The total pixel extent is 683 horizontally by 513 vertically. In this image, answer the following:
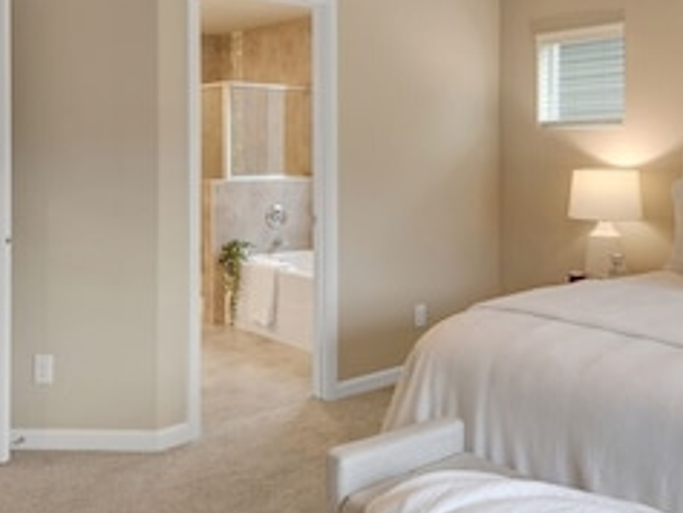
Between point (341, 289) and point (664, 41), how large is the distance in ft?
6.91

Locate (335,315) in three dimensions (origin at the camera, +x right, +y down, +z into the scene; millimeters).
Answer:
(-21, 294, 4128)

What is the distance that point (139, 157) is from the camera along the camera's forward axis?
3.38 metres

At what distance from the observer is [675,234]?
363 cm

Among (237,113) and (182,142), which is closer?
(182,142)

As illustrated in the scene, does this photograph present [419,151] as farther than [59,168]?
Yes

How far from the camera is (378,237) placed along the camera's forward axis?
4.28 metres

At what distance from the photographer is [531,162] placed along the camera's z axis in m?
4.61

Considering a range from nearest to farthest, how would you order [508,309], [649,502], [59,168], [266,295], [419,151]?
1. [649,502]
2. [508,309]
3. [59,168]
4. [419,151]
5. [266,295]

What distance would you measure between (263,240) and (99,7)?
10.2 ft

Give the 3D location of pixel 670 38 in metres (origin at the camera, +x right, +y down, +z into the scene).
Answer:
(1.69, -1.12, 3.84)

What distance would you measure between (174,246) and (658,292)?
6.61 ft

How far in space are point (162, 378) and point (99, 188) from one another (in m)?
0.87

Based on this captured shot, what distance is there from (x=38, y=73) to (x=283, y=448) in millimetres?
1929

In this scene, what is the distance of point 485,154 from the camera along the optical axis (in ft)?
15.5

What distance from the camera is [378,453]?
2075mm

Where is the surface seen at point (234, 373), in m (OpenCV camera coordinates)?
(-0.62, 0.67, 4.72)

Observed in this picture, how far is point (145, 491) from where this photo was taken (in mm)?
3052

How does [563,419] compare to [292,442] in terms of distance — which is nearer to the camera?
[563,419]

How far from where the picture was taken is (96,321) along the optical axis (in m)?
3.47

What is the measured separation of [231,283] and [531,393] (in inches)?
158

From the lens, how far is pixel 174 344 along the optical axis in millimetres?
3528

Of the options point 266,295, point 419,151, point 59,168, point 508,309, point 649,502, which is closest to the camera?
point 649,502
